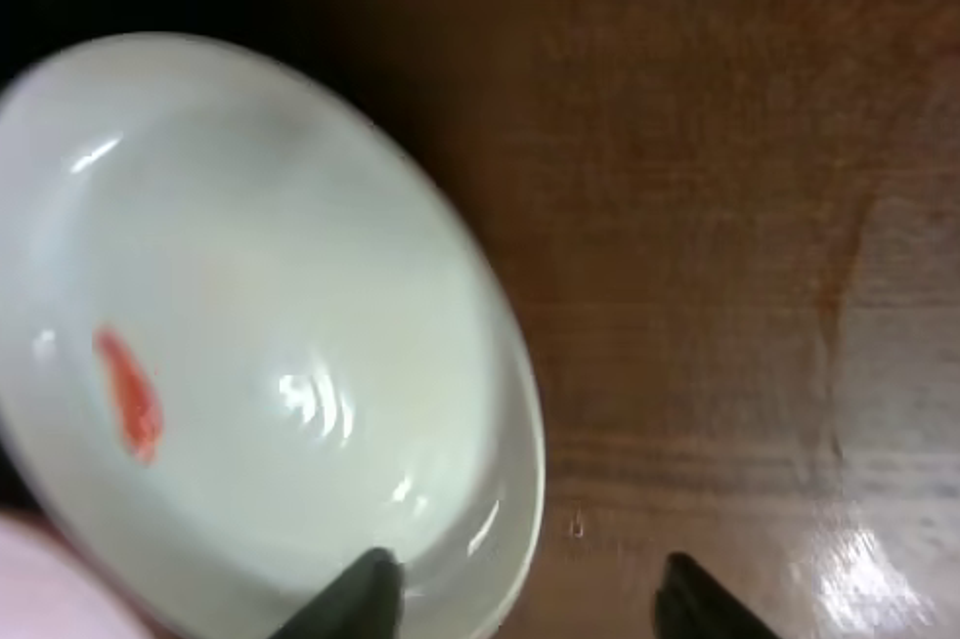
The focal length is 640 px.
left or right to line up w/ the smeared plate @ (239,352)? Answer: Left
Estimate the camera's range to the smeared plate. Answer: 7.7 inches
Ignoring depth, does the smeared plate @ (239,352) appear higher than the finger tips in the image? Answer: Yes
